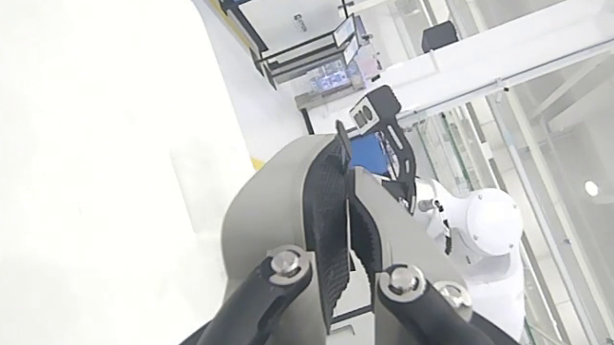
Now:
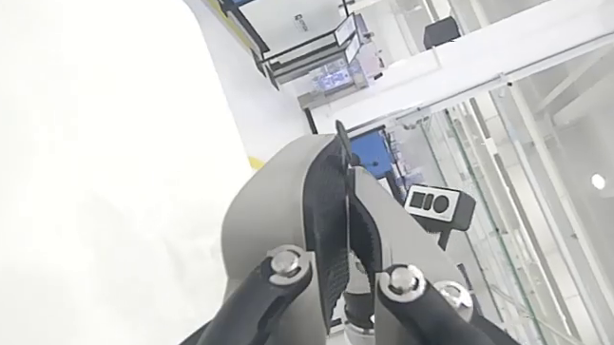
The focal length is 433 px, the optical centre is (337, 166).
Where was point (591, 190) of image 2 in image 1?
[585, 197]
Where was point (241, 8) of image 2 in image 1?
[241, 6]
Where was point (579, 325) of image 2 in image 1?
[570, 331]
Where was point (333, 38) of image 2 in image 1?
[331, 39]
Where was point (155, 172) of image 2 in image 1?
[160, 165]
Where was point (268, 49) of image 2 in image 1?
[267, 49]
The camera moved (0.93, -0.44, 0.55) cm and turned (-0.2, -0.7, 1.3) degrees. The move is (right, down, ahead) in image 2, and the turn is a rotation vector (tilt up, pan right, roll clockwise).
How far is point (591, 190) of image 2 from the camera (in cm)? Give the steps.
Same point in image 1: (585, 197)
Lens distortion: small
Corrected for the turn = (585, 197) rotated by (0.2, 0.7, -1.3) degrees = (593, 190)
Shift in x = 593 - 591 = 2 px, too small to triangulate
Depth ≈ 430.3 cm
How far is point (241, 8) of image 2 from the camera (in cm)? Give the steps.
Same point in image 1: (241, 6)
Lens distortion: small
Corrected for the turn = (241, 6) rotated by (0.2, 0.7, -1.3) degrees = (243, 7)
Shift in x = 243 - 241 = 2 px, too small to triangulate
Depth ≈ 337.8 cm
